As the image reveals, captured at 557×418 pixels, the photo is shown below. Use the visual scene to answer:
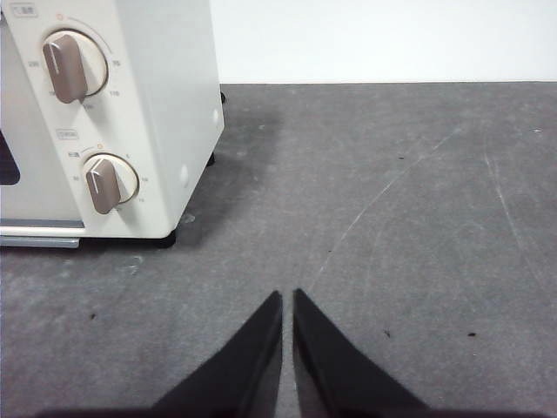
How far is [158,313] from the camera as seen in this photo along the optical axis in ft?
0.878

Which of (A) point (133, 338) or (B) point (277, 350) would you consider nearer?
(B) point (277, 350)

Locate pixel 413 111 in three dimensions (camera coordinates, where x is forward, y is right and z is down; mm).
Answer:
(578, 188, -142)

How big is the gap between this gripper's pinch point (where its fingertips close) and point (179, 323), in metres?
0.162

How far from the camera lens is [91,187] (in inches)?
9.67

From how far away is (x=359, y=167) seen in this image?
43.5 cm

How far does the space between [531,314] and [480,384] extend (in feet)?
0.240

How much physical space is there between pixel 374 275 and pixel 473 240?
97mm

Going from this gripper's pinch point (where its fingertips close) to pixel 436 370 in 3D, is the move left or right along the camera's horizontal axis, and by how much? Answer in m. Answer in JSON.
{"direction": "right", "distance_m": 0.086}

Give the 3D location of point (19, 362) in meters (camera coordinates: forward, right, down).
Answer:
(0.237, -0.161, 0.094)

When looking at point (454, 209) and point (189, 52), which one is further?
point (454, 209)

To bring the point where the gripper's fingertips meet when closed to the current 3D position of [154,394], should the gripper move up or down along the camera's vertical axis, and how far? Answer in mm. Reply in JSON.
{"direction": "down", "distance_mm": 74}

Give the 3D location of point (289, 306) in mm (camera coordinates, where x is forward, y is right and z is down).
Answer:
(270, 3, 68)

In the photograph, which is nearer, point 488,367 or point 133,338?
point 488,367

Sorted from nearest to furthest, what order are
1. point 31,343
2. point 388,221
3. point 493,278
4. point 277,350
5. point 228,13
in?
point 277,350, point 31,343, point 493,278, point 388,221, point 228,13

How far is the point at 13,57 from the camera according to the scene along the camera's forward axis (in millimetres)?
223

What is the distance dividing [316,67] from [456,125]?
0.269m

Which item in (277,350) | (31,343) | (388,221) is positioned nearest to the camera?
(277,350)

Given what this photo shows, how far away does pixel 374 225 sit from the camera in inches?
13.62

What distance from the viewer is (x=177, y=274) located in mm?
300

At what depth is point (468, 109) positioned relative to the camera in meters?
0.578

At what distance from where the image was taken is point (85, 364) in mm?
236

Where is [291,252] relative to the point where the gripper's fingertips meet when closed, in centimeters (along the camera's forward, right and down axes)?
(19.5, 0.4, 0.7)

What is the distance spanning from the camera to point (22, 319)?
0.265 metres

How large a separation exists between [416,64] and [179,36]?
1.640ft

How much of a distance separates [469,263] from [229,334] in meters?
0.189

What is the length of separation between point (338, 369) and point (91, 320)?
239mm
